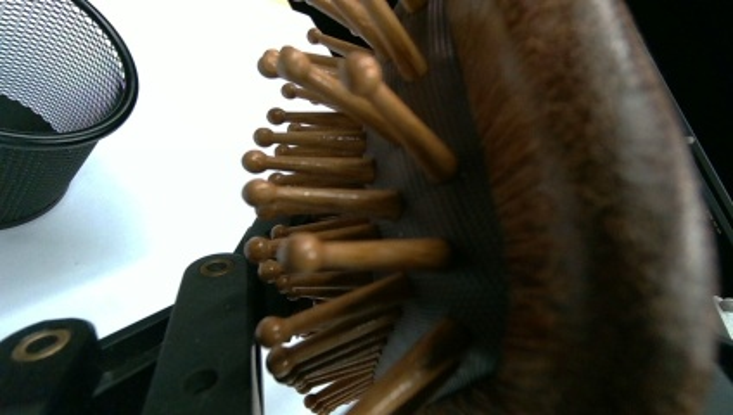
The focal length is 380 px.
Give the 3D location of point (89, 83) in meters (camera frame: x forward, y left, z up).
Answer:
(0.188, 0.140, 0.063)

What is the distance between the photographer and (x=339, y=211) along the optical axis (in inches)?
2.98

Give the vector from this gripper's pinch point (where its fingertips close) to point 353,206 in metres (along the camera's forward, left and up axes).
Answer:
(-0.037, 0.012, 0.002)

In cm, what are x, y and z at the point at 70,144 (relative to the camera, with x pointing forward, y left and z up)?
(14.4, 11.5, 2.5)

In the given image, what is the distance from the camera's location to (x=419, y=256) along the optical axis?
63 millimetres

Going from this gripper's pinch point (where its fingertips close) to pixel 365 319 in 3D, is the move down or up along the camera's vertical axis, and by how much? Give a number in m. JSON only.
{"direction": "down", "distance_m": 0.020}

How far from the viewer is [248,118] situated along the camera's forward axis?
36.1 cm

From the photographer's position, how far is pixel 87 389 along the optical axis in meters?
0.064

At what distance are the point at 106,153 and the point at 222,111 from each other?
0.113 meters

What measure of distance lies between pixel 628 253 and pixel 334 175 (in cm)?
6.0

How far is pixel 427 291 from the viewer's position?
0.069m

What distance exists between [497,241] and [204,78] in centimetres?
35.0

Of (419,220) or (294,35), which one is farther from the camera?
(294,35)

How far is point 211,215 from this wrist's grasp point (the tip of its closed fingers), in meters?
0.222

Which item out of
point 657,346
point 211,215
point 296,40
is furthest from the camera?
point 296,40

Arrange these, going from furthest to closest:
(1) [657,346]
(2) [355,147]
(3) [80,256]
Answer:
(3) [80,256] → (2) [355,147] → (1) [657,346]

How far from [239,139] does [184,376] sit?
1.023 ft

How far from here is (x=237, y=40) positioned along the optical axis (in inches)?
15.56

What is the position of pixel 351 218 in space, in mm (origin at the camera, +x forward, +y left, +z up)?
(86, 3, -3)

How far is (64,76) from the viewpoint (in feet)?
0.629

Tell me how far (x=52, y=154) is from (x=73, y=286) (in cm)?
9.4

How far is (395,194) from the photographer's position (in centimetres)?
7.6

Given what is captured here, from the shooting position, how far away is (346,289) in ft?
0.277

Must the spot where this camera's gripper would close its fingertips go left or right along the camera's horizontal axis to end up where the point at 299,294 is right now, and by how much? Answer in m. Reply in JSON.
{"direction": "left", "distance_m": 0.025}

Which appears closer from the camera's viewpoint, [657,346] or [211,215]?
[657,346]

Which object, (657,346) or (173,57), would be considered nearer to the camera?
(657,346)

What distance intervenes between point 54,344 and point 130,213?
20.9 cm
